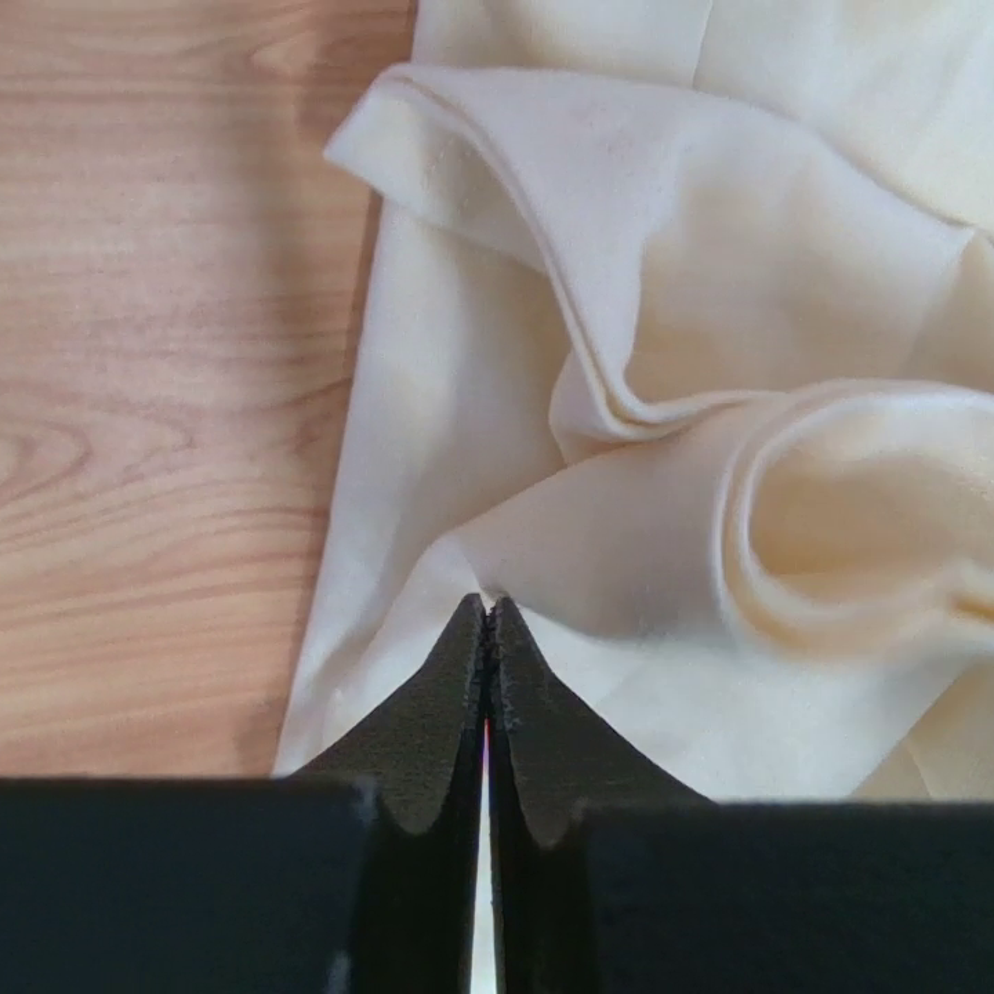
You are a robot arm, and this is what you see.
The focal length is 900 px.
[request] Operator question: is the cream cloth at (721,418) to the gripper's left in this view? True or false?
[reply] False.
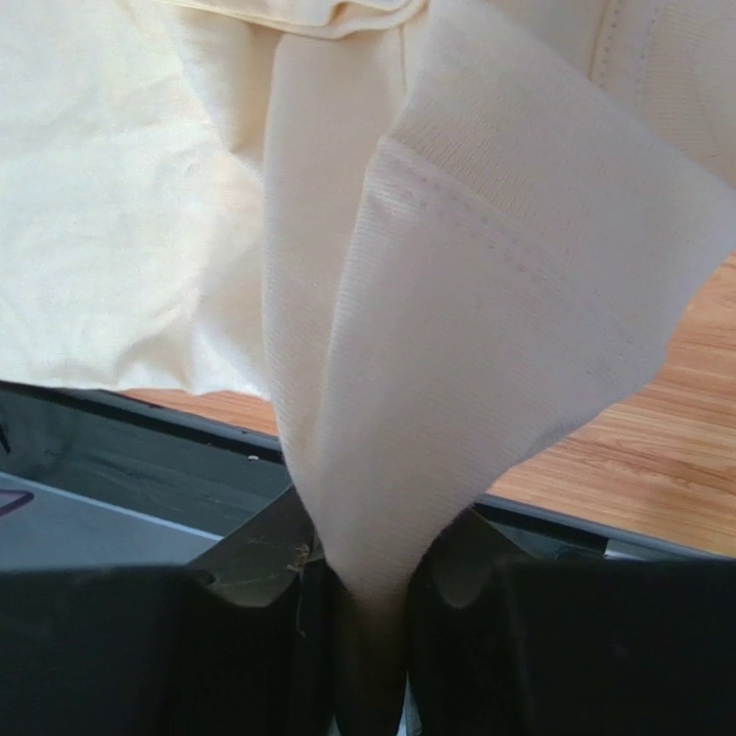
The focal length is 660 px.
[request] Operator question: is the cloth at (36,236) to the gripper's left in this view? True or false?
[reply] True.
